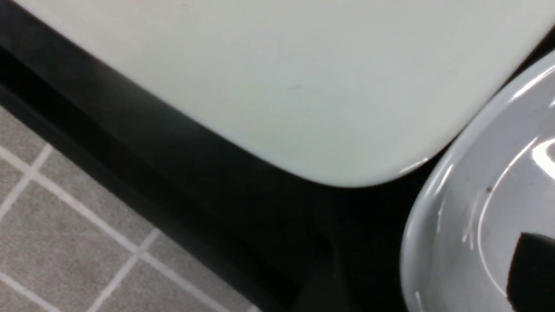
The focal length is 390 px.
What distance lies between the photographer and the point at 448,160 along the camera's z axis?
0.379ft

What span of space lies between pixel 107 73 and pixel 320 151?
0.252ft

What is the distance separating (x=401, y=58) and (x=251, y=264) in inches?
3.44

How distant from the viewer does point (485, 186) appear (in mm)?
136

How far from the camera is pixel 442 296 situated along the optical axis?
13.1cm

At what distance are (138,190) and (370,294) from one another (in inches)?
3.66

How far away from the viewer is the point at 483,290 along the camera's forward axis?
143 mm

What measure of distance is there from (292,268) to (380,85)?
0.241ft

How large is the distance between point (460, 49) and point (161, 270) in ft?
0.42

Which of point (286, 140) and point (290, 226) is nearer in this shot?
point (286, 140)

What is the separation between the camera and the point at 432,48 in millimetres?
122

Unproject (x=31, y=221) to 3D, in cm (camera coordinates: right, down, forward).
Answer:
(-9.3, 2.1, 14.5)

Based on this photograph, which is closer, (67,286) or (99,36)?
(99,36)

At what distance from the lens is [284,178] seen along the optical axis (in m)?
0.14

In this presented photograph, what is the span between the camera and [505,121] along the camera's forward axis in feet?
0.39

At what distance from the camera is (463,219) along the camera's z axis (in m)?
0.14

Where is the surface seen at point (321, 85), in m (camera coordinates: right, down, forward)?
(0.011, -0.025, 0.125)

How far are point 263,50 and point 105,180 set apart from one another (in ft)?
0.22

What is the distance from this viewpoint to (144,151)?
13.8 centimetres

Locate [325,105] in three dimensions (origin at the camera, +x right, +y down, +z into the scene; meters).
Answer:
(0.012, -0.018, 0.123)
